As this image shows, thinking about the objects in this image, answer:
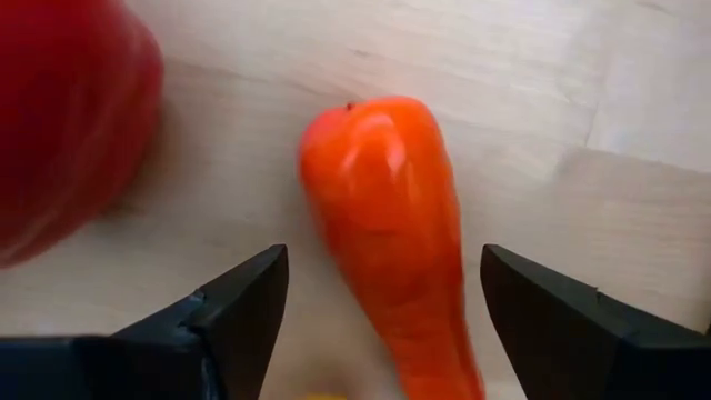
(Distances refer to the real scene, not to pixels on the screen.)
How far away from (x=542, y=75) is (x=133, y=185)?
154mm

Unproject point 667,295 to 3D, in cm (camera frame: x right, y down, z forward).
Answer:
(13.4, 4.0, 15.3)

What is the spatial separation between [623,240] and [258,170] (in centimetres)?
14.9

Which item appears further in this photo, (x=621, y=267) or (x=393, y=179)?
(x=621, y=267)

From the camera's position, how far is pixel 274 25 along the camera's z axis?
12.3 cm

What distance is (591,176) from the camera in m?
0.141

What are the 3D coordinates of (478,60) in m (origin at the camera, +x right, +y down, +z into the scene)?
(0.045, -0.051, 0.131)

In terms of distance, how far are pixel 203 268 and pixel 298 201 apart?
1.72 inches

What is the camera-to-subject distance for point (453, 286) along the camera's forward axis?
0.114 metres

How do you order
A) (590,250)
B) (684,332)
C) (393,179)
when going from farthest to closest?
1. (590,250)
2. (393,179)
3. (684,332)

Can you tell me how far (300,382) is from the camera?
147 millimetres

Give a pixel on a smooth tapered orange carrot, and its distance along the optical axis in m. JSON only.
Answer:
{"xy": [382, 227], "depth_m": 0.102}

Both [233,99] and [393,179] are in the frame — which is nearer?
[393,179]

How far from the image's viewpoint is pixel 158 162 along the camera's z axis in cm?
12.8

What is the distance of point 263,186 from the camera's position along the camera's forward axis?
0.434 ft

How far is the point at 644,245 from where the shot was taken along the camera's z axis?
148 millimetres

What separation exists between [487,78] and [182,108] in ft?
0.359

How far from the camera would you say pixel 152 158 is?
128 mm
